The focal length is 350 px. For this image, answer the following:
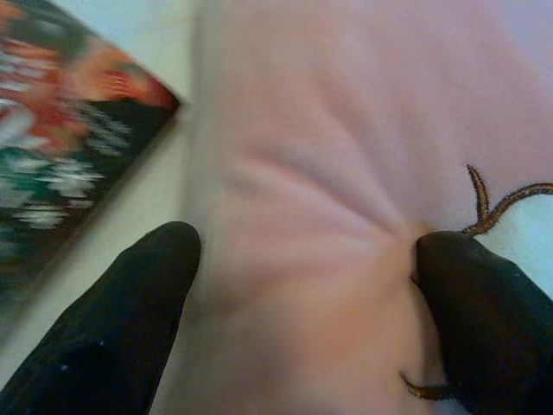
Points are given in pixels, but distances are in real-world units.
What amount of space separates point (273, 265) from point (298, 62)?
58 mm

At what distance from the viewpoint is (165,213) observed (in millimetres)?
117

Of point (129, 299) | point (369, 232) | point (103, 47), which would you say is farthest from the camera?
point (103, 47)

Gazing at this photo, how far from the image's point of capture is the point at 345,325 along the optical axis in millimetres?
82

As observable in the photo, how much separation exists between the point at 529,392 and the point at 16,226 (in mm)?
143

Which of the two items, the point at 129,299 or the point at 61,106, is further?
the point at 61,106

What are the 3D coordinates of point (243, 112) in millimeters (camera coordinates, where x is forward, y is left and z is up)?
(102, 10, 27)

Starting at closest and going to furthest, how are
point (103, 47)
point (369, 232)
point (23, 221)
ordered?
point (369, 232) → point (23, 221) → point (103, 47)

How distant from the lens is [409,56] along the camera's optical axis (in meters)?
0.102

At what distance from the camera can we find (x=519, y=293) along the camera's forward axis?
6.5cm

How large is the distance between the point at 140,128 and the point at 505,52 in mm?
127

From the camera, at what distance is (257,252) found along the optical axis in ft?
0.295

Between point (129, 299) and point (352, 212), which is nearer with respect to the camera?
point (129, 299)

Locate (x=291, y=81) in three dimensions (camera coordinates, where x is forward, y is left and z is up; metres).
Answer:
(0.099, -0.003, 0.036)

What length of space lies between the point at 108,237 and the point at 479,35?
0.447 ft

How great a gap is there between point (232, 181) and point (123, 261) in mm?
36

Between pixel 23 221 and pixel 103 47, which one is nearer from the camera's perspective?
pixel 23 221

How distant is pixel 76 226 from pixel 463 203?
12.7 cm

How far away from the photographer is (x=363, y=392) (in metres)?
0.078

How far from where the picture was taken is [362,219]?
0.311 feet

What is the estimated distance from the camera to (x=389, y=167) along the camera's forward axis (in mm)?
99

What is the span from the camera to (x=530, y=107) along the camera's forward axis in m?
0.102

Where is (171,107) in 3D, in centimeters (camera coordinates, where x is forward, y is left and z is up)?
(13.7, 4.2, 3.9)
